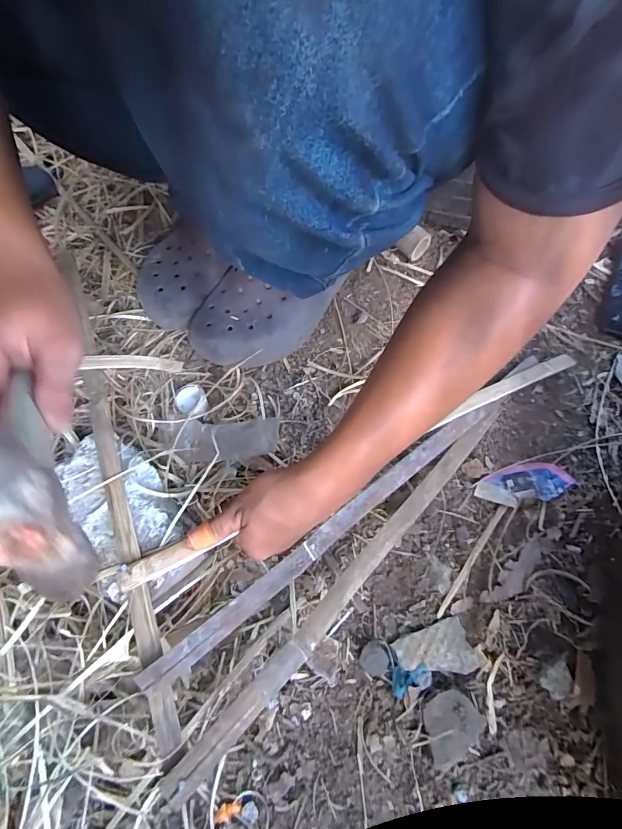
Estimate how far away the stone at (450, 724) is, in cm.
34.3
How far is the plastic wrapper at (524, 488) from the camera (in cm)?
42.5
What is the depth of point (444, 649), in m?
0.362
